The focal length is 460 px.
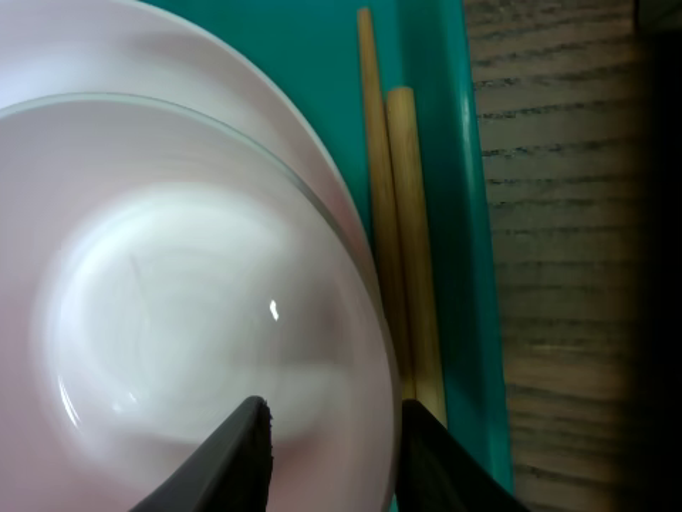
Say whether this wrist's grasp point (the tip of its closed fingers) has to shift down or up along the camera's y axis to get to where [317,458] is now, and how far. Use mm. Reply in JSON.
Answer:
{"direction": "down", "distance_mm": 23}

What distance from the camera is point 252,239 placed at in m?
0.135

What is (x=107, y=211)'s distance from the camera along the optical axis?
13.7 centimetres

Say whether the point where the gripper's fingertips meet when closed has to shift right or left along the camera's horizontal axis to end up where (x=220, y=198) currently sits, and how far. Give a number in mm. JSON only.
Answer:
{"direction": "left", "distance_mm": 33}

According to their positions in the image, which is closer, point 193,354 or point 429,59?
point 429,59

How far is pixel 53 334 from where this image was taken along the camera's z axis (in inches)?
5.68

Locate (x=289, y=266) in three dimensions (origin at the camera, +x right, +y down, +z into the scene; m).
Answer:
(-0.015, 0.003, 0.134)

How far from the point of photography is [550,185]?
12.7 centimetres

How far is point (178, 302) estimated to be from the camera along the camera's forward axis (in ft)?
0.464

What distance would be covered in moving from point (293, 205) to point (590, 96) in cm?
8.5

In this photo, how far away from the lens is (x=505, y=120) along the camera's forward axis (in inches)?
5.02

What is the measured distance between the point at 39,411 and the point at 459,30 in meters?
0.165

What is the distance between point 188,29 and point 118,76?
27mm

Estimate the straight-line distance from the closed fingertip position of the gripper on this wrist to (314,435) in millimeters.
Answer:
42

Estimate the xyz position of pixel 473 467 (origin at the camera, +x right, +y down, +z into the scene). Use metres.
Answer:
(0.019, 0.030, 0.066)

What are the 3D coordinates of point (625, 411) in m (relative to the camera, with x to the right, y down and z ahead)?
(0.077, 0.042, 0.125)

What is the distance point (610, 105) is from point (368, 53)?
0.218 ft

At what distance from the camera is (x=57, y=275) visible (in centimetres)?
14.2

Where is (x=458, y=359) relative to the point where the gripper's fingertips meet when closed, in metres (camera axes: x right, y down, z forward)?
(0.033, -0.007, 0.027)

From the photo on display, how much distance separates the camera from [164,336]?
5.61 inches

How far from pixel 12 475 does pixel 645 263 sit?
18.9 cm

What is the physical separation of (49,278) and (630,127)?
6.86 inches

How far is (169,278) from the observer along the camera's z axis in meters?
0.141
